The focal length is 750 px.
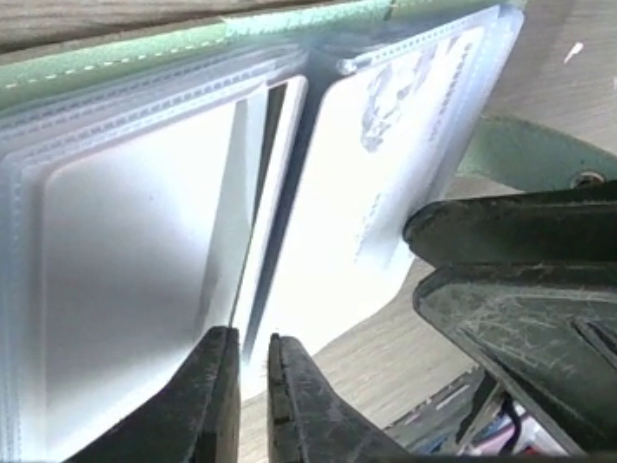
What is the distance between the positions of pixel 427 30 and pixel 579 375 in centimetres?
9.0

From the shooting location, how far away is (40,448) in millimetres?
128

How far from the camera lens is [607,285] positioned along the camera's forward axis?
6.54 inches

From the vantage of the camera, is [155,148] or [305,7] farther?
[305,7]

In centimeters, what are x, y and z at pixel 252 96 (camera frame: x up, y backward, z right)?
(2.1, -11.8, -0.9)

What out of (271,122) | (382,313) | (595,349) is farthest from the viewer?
(382,313)

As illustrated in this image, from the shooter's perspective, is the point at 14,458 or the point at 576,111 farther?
the point at 576,111

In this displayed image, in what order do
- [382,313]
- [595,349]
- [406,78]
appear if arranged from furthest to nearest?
[382,313], [595,349], [406,78]

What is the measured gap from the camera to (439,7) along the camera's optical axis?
0.16m

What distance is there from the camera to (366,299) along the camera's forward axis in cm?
20.7

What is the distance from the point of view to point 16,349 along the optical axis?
10.8cm

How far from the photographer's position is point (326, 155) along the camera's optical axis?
142 millimetres

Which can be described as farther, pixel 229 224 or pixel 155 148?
pixel 229 224

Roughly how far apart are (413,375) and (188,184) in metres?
0.24

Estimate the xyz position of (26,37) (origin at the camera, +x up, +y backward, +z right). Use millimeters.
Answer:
(25, -94, -36)

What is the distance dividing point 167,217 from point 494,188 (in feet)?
0.56

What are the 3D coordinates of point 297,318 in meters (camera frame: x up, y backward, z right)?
(-0.021, -0.179, -0.003)

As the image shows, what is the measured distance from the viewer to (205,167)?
0.12 meters

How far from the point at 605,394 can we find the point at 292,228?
9.3 cm

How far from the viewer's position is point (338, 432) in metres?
0.09

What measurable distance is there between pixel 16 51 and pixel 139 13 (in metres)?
0.02

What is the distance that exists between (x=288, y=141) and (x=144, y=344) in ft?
0.15

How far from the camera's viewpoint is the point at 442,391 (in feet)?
1.31
